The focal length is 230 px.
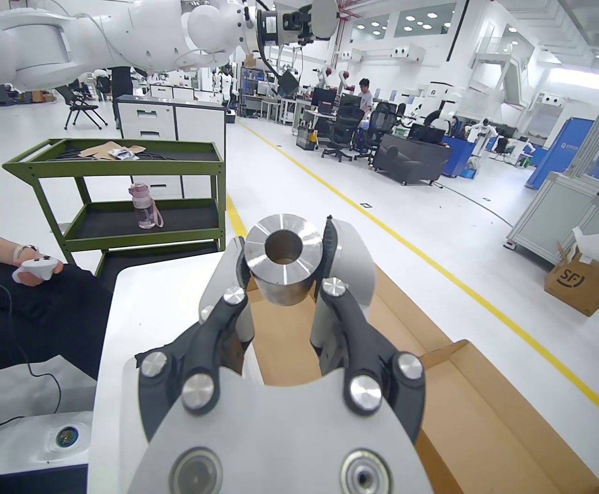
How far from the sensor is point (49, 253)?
4.215ft

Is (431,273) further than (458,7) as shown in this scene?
No

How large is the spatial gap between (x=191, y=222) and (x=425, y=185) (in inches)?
137.91

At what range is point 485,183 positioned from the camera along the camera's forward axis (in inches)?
157.87

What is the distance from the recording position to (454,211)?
2687 mm

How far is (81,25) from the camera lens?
12.76 inches

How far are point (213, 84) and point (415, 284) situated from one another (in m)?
5.865

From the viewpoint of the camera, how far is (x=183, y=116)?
5.024 ft

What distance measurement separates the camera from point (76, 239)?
833 millimetres

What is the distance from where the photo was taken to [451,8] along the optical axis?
436.6cm

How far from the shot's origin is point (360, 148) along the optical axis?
4.256m

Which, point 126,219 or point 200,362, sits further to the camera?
point 126,219

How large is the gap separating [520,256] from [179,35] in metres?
2.933

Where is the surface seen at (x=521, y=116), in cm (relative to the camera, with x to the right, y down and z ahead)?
(508.4, -268.8, 455.9)

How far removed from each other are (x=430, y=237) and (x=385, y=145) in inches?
82.54

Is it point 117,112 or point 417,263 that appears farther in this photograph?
point 417,263

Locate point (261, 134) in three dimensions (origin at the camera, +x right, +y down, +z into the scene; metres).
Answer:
(-0.717, -2.170, 4.740)
